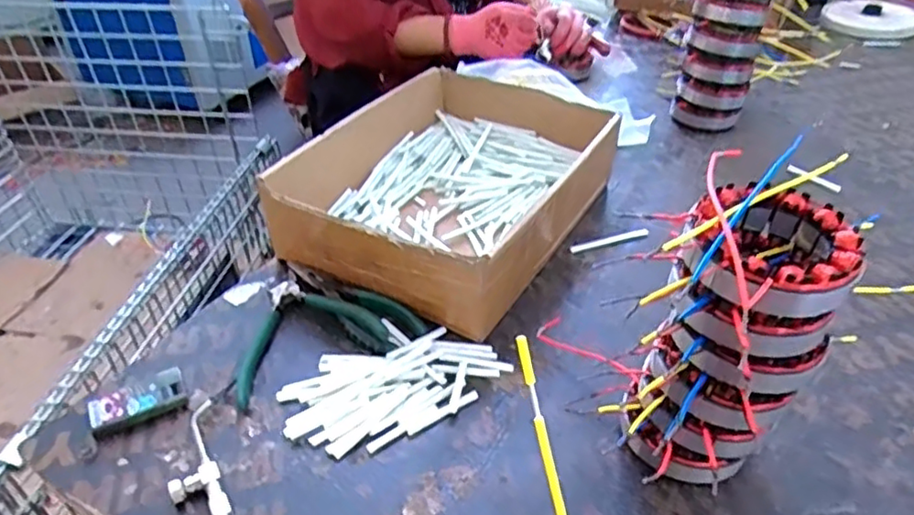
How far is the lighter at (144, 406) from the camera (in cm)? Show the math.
Endpoints: (89, 422), (181, 384)
Physical size ≈ 7.6 cm
Size in pixels = √((181 − 89)² + (422 − 384)²) = 100 px
Focal length ≈ 640 px
Distance = focal length × physical size ÷ size in pixels = 640 × 7.6 ÷ 100 = 48.6 cm
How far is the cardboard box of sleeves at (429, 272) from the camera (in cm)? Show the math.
Endpoints: (282, 157), (543, 268)
Physical size ≈ 29.4 cm
Size in pixels = √((543 − 282)² + (268 − 157)²) = 284 px
Distance = focal length × physical size ÷ size in pixels = 640 × 29.4 ÷ 284 = 66.3 cm
